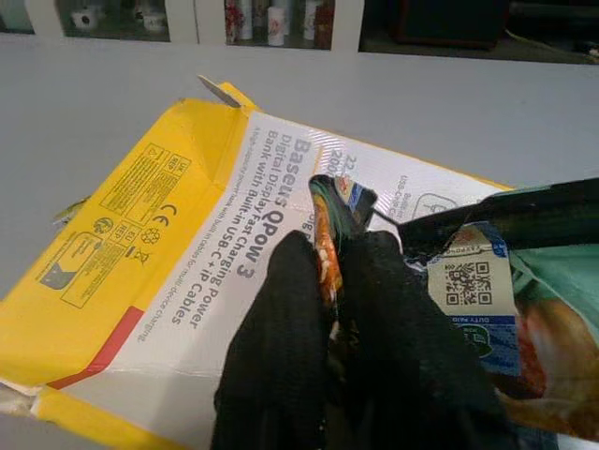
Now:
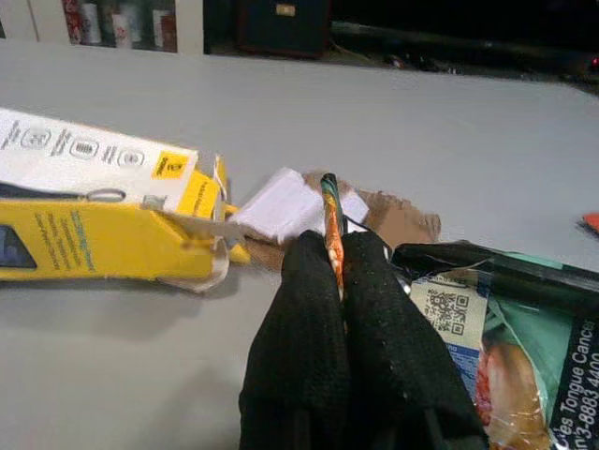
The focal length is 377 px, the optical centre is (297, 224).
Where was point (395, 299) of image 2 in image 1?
on the gripper
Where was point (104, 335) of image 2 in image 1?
out of view
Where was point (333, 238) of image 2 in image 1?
moved
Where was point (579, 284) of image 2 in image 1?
out of view
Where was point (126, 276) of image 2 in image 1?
out of view
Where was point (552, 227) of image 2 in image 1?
out of view
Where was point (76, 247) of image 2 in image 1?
out of view
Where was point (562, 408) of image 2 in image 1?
out of view
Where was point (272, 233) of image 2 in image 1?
out of view
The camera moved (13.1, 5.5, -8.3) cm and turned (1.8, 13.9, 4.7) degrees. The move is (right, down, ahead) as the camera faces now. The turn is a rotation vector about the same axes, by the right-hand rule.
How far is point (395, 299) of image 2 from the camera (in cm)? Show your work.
Match in image 1: it moves with the camera, so can't triangulate
Estimated depth ≈ 7.1 cm
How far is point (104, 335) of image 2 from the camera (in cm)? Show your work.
Match in image 1: out of view, so can't triangulate
Estimated depth ≈ 14.6 cm
